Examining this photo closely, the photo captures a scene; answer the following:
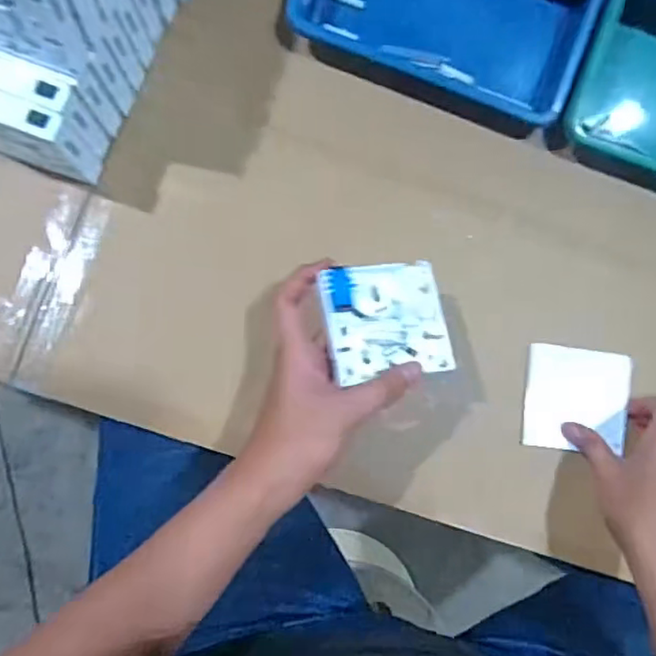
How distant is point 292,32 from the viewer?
0.542 meters

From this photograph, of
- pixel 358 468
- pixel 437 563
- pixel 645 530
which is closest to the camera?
pixel 645 530

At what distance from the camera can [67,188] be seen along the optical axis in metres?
0.527

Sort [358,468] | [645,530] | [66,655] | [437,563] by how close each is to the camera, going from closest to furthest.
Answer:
[66,655], [645,530], [358,468], [437,563]

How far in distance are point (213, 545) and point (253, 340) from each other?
0.621 ft

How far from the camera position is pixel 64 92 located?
1.499 ft

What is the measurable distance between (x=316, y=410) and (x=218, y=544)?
9.9 centimetres

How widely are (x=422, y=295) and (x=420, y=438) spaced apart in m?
0.119

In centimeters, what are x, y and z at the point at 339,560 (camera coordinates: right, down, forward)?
(1.1, 20.4, 54.0)

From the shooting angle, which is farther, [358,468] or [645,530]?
[358,468]

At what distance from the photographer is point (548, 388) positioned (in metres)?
0.509

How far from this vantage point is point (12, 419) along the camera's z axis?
1209mm

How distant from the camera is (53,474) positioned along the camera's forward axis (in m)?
1.213

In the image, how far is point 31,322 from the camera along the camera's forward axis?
51.9 centimetres

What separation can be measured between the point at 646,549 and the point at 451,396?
0.181 metres

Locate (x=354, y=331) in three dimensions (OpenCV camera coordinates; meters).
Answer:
(0.021, 0.003, 0.451)

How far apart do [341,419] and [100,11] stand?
0.319 m

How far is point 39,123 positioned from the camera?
0.454 m

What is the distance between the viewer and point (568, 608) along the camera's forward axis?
546mm

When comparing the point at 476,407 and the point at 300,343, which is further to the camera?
the point at 476,407

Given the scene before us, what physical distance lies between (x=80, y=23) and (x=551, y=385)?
0.432 metres

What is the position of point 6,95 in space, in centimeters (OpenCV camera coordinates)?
(-21.3, -15.6, 45.3)

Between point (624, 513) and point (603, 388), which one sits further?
point (603, 388)
